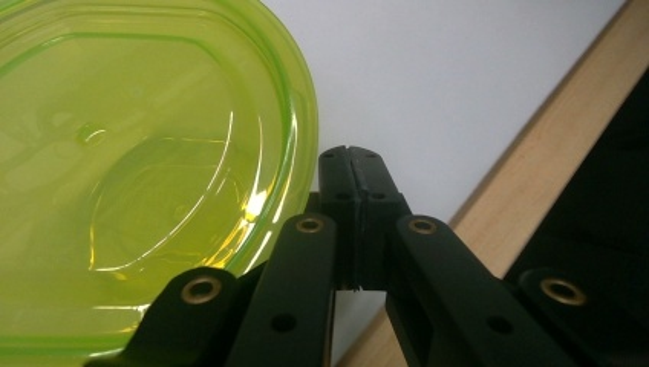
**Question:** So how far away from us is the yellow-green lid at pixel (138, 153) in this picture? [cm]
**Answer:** 12.7 centimeters

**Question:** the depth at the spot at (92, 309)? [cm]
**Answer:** 10.0 centimeters

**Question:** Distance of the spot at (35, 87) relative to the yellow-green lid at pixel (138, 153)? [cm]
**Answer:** 5.3 centimeters

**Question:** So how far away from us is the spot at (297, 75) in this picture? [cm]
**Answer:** 15.0 centimeters

